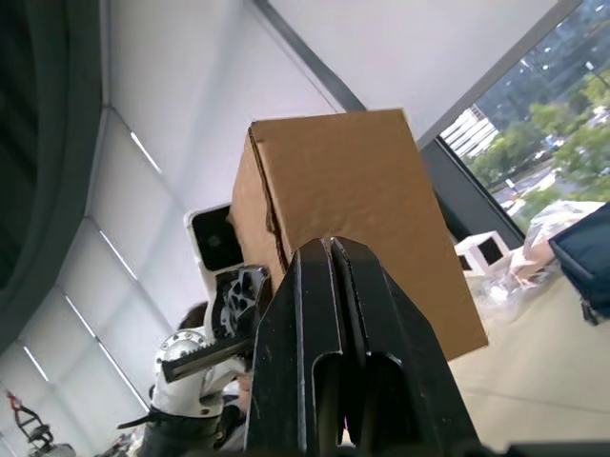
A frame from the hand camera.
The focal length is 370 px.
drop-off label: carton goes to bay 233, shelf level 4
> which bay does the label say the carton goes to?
bay 233
> Is it the case that pixel [404, 275] is closer to the camera than pixel [590, 268]?
Yes.
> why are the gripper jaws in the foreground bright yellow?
They aren't yellow, the jaws in the foreground are black.
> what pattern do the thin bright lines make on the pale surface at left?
a grid of large panels
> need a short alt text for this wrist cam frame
Tilted gripper view of a cardboard box near a window
> Is it pixel [241, 248] or the box located at [353, 180] that's farther from the camera?
pixel [241, 248]
> Give me the direct distance from pixel [590, 268] to pixel [396, 142]. Measure in centimetres. Digits only.
37.9
> How far back from the lens is pixel [283, 162] (centimetres)? Digits only.
12.3
